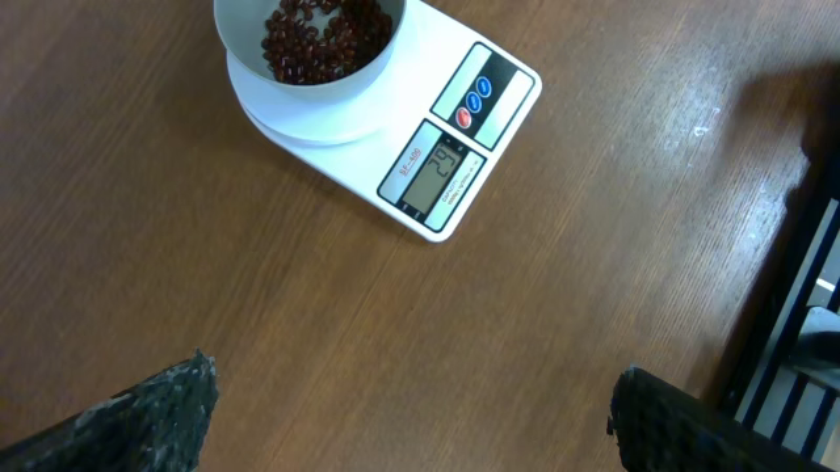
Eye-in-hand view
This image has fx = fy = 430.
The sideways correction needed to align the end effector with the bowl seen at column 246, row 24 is 12 cm left.
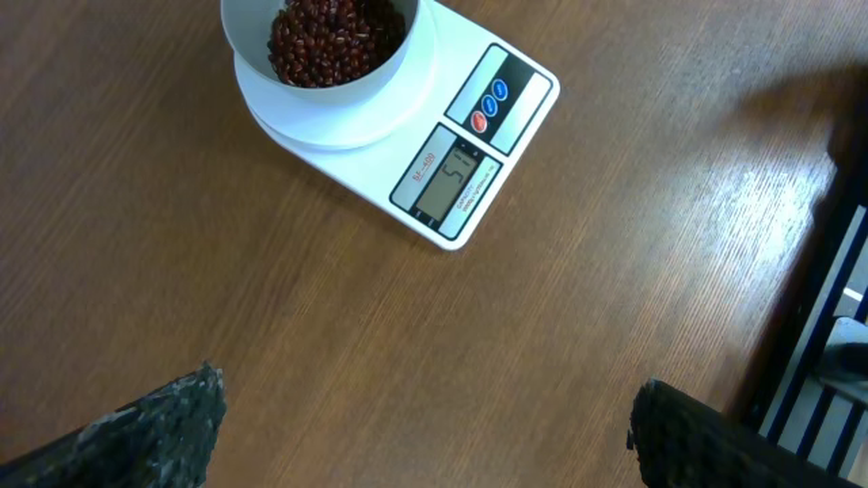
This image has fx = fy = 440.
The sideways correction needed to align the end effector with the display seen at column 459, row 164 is 2 cm right.
